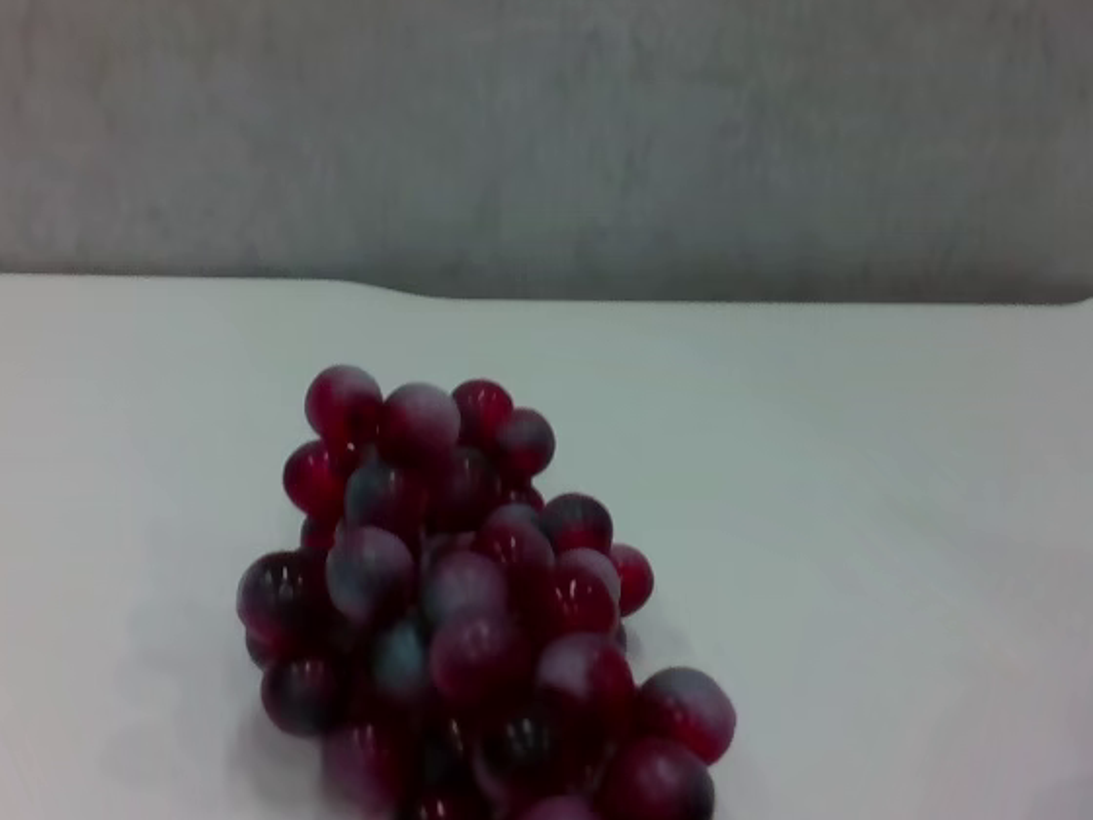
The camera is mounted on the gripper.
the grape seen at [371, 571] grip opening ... 1.8cm.
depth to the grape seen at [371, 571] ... 24.5cm.
